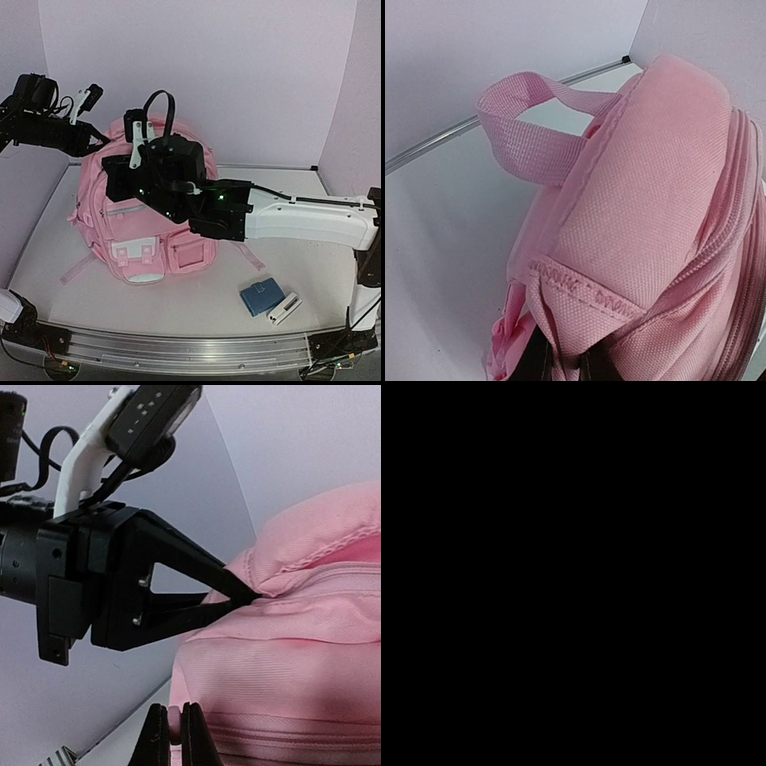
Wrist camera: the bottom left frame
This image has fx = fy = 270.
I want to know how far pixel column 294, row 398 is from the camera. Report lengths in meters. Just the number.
0.465

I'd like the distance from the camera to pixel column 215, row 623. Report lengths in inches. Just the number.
5.4

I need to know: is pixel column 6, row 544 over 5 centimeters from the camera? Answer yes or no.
Yes.

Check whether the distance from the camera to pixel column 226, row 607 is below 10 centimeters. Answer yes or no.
No.

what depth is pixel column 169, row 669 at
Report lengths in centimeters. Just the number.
64.0

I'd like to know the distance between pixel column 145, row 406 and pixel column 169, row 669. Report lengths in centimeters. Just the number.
61.9

